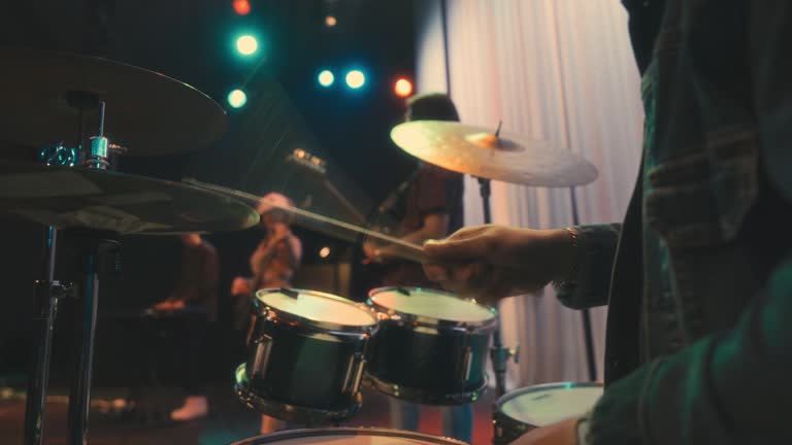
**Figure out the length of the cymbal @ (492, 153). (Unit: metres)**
It comes to about 0.393 metres.

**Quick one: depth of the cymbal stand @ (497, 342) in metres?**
The camera is 1.305 metres from the cymbal stand @ (497, 342).

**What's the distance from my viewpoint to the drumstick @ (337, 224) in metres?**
About 0.762 metres.

